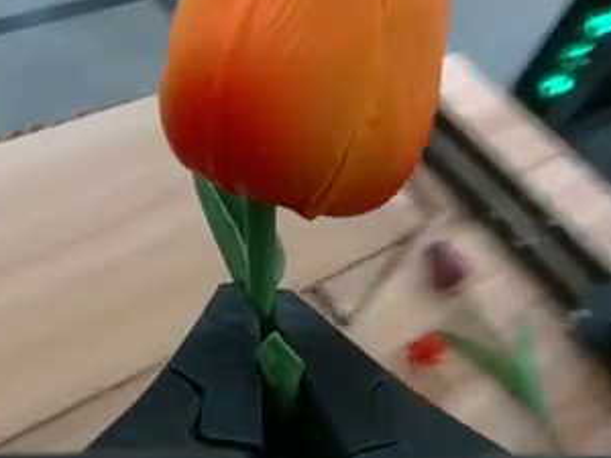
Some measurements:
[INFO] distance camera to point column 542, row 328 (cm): 66.8
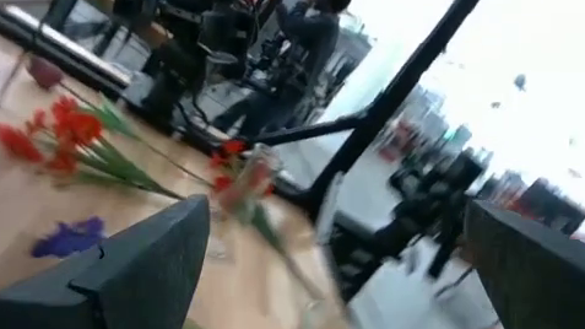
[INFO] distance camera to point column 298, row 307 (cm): 51.6
